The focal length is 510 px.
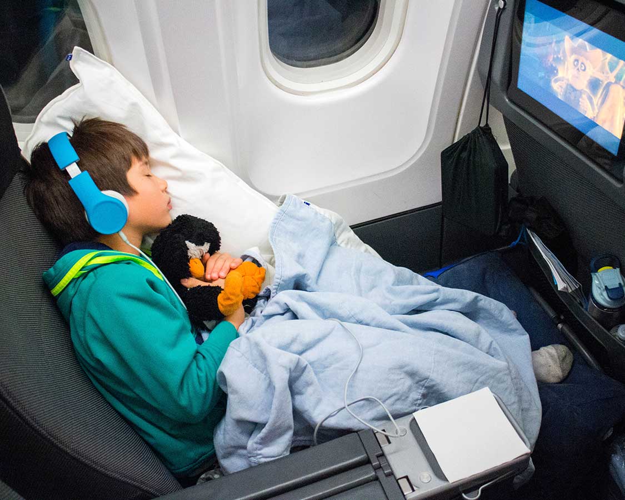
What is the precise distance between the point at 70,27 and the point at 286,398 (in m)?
1.09

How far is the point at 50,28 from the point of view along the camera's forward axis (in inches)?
51.5

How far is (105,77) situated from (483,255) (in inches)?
49.4

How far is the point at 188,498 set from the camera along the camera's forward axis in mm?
848

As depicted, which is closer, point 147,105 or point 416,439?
point 416,439

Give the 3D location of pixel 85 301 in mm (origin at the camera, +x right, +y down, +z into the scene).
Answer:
(-456, 105, 1019)

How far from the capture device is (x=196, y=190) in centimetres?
143

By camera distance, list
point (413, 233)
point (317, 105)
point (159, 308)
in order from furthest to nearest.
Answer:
point (413, 233)
point (317, 105)
point (159, 308)

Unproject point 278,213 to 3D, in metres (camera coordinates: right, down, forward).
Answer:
(-0.10, -0.10, 1.44)

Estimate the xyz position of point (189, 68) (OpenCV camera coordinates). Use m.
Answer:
(-0.33, -0.49, 1.36)

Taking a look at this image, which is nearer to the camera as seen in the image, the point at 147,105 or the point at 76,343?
the point at 76,343

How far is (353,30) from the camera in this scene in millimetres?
1689

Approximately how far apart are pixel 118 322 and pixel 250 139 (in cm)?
79

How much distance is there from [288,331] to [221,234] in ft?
1.55

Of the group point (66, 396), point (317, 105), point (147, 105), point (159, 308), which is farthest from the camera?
point (317, 105)

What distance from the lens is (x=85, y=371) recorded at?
1012 mm

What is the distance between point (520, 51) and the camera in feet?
4.16

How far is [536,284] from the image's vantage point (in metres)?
1.65

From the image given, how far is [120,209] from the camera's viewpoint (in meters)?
1.09

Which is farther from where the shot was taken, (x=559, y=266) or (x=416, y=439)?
(x=559, y=266)

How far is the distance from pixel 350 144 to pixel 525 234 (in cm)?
65

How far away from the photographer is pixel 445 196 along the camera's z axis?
1671 mm

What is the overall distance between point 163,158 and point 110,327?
568mm
